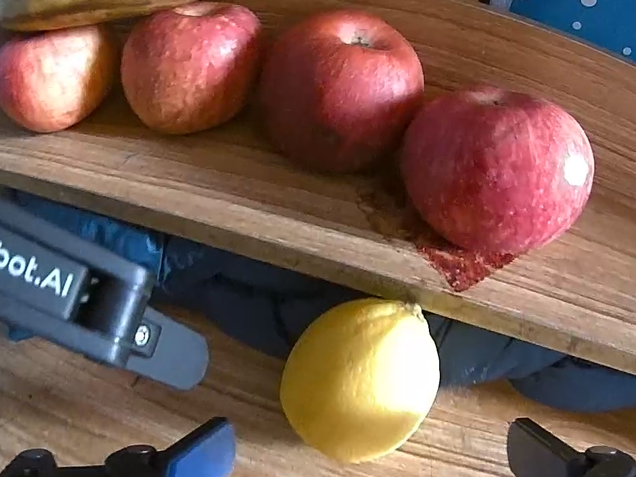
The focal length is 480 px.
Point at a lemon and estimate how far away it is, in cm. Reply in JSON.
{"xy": [360, 378], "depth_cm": 15.2}
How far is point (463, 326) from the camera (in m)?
0.183
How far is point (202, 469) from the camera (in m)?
0.106
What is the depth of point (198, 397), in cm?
19.1
